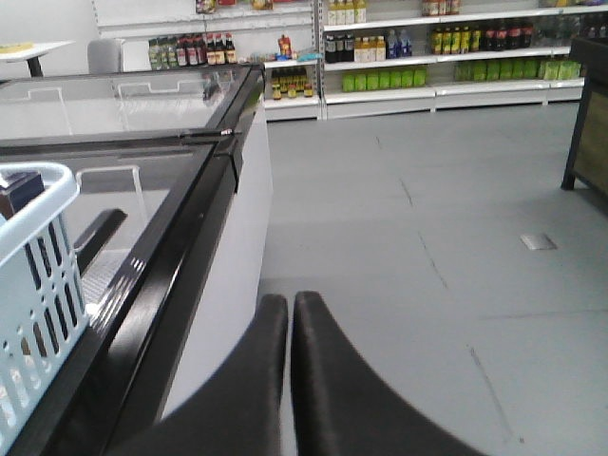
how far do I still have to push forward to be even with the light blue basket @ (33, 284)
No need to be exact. Approximately 20 cm.
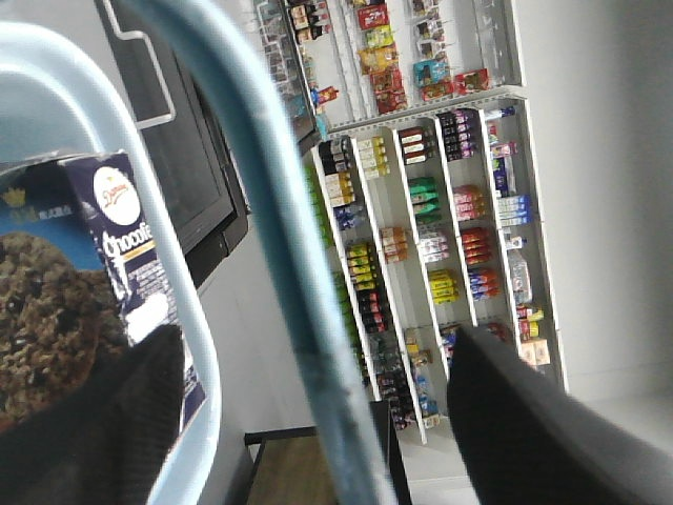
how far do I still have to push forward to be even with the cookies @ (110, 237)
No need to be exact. Approximately 8 cm.
